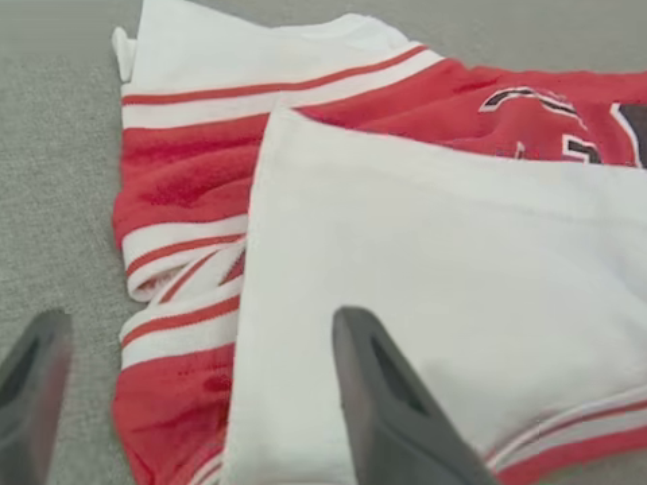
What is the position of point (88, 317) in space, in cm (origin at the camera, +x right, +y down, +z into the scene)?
(-6.8, 2.2, 18.5)

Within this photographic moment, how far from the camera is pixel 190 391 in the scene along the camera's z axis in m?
0.16

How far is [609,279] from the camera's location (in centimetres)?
19.6

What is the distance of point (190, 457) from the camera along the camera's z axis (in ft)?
0.50

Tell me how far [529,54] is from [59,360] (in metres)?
0.36

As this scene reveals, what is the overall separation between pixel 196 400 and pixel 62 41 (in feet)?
0.68

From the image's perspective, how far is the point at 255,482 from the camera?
5.57 inches

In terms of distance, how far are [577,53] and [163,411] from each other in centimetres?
35.3

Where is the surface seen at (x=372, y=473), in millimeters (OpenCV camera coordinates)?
(6, 30, 88)

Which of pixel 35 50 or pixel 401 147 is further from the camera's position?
pixel 35 50

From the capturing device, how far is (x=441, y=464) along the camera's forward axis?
0.262 feet

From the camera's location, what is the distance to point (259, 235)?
18.0 centimetres

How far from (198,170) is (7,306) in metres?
0.08

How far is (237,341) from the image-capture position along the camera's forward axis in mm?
158

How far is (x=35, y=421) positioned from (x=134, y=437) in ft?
0.27

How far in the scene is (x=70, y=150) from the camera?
234 mm

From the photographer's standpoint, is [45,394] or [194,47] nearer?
[45,394]

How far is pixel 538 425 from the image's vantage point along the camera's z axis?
6.93 inches

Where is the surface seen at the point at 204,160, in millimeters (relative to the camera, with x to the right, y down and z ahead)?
(-41, -28, 227)

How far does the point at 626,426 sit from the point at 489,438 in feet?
0.15

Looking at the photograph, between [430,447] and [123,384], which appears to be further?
[123,384]

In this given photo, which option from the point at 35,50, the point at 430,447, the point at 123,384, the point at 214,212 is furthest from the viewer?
the point at 35,50

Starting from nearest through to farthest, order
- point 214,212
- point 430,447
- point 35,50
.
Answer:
point 430,447 → point 214,212 → point 35,50
